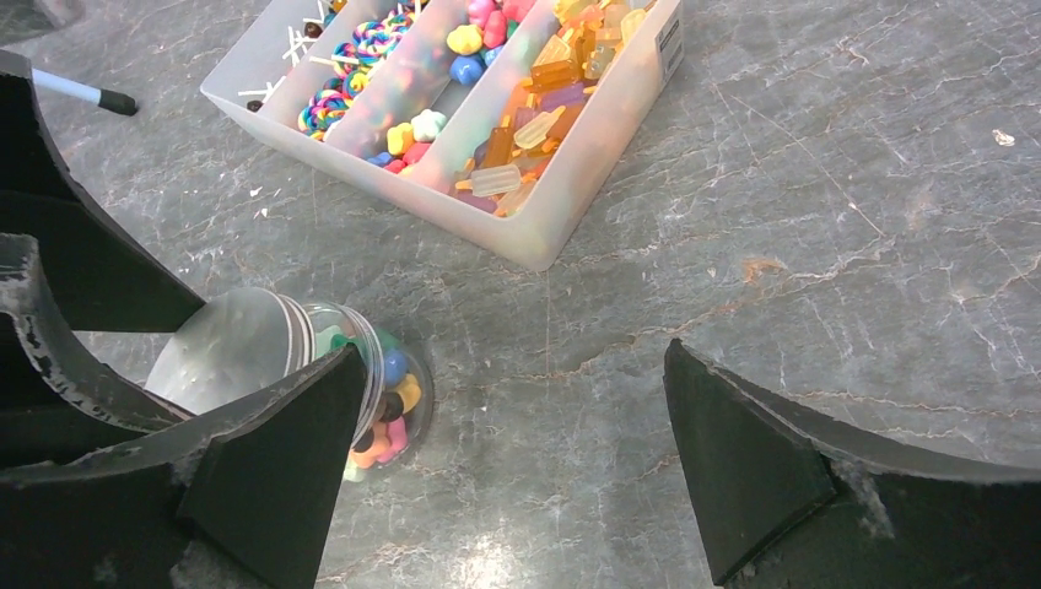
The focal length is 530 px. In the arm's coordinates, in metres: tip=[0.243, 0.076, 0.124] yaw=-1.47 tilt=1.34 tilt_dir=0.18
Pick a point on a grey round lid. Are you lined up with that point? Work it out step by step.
Grey round lid: at (232, 350)
Spot straight below the gripper: (593, 432)
Offset right in the image: about -0.130 m
Offset up in the image: about 0.024 m
Image right, in the arm's axes = (cos(yaw), sin(yaw)) = (cos(-1.47), sin(-1.47)) = (0.101, -0.995)
Image up, in the arm's axes = (-sin(yaw), cos(yaw)) = (0.995, 0.101)
Move = offset right * image right + offset up * image up = -0.130 * (0.101, -0.995) + 0.024 * (0.995, 0.101) = (0.011, 0.132) m
Target = tip + move = (0.243, 0.076) + (0.011, 0.132) = (0.254, 0.208) m
Distance to move = sqrt(0.011^2 + 0.132^2) = 0.132 m
Lined up (within 0.02 m)? 0.132 >= 0.02, so no
